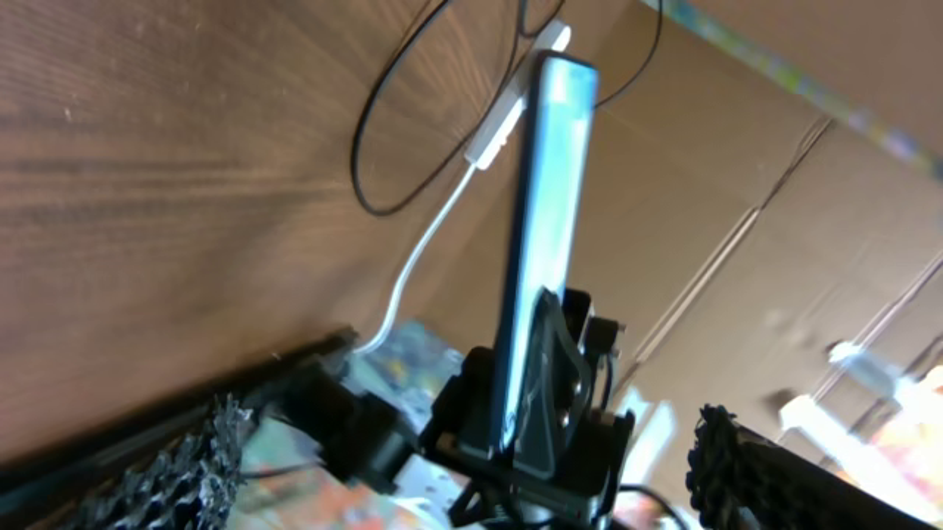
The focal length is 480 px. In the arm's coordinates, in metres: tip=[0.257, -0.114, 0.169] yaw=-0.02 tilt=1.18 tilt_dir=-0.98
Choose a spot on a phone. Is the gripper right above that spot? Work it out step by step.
Phone: pixel (544, 221)
Where the gripper would land: left of the picture
Offset right in the picture ~ 0.071 m
Offset up in the picture ~ -0.063 m
Picture right, in the arm's axes = (cos(yaw), sin(yaw)) = (cos(-0.02), sin(-0.02)) = (1.000, -0.020)
Picture up, in the arm's axes = (-sin(yaw), cos(yaw)) = (0.020, 1.000)
Move = offset right * picture right + offset up * picture up = 0.071 * (1.000, -0.020) + (-0.063) * (0.020, 1.000) = (0.070, -0.064) m
Target = tip + move = (0.257, -0.114) + (0.070, -0.064) = (0.327, -0.178) m
Distance to move = sqrt(0.070**2 + (-0.064)**2) = 0.095 m
Lined up (within 0.02 m)? 0.095 >= 0.02, so no
